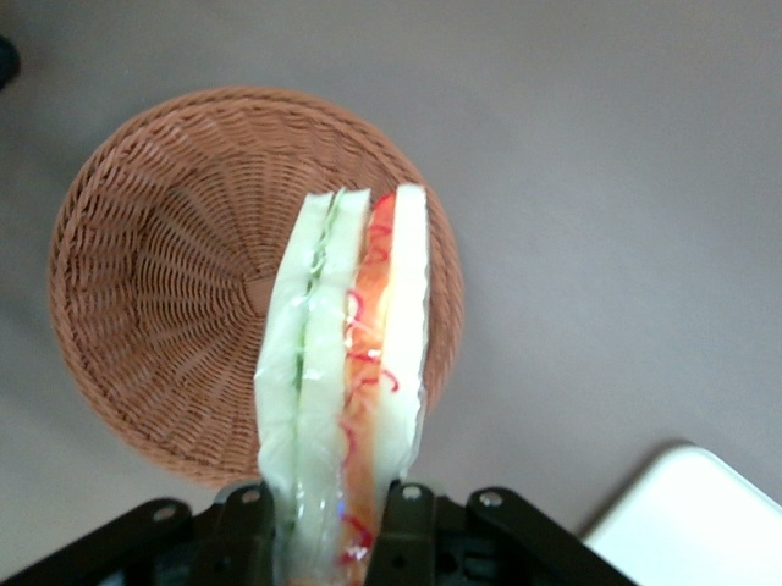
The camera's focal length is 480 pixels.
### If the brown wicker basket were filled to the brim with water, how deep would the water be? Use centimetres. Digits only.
4.4

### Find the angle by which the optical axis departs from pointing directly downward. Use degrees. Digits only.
8

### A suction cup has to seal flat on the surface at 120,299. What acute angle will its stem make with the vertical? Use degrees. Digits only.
62

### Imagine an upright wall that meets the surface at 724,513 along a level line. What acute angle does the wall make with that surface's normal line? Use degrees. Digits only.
0

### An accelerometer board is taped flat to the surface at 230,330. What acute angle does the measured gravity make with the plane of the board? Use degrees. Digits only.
89

